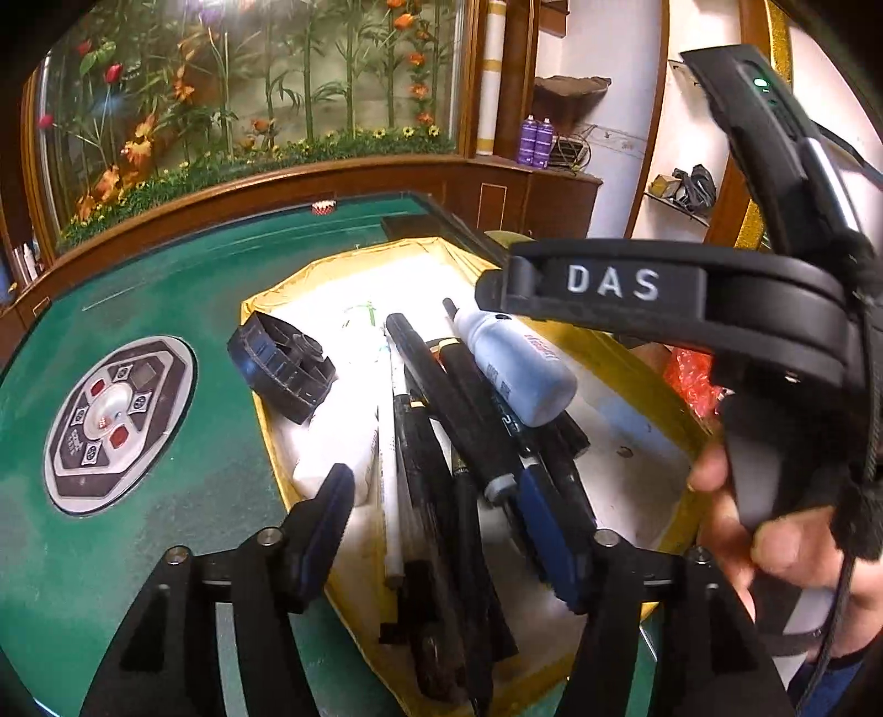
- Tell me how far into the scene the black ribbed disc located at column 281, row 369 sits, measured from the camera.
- 157 millimetres.
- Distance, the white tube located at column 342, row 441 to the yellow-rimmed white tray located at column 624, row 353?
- 165 millimetres.
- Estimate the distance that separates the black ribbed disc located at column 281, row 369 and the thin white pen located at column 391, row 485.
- 79 millimetres.
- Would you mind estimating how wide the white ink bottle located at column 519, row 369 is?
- 34 millimetres.
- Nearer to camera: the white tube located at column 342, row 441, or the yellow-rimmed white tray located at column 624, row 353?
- The white tube.
